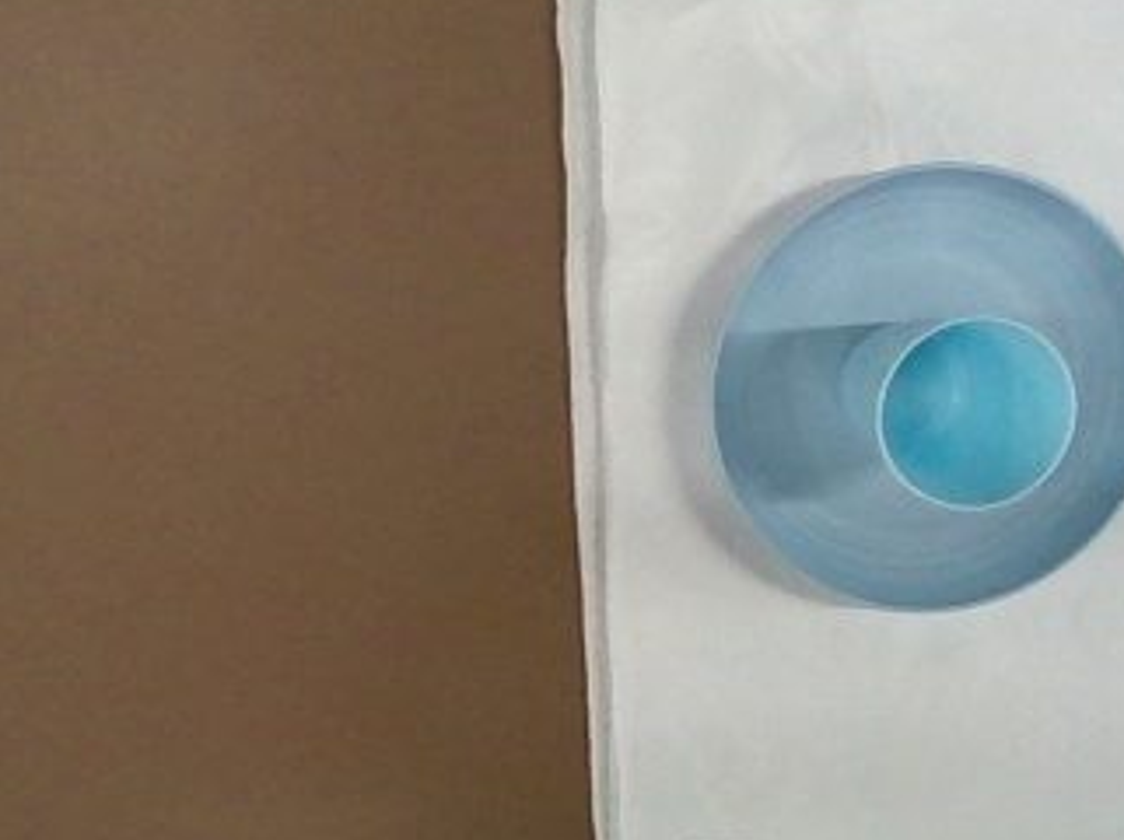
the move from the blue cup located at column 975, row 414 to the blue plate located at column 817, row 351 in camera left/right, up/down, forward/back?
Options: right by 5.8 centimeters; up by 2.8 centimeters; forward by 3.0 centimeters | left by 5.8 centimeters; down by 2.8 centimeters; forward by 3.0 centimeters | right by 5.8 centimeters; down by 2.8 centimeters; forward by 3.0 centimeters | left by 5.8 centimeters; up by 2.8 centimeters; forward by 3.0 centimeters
left by 5.8 centimeters; up by 2.8 centimeters; forward by 3.0 centimeters
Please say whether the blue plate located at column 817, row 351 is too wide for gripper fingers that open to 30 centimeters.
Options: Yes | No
No
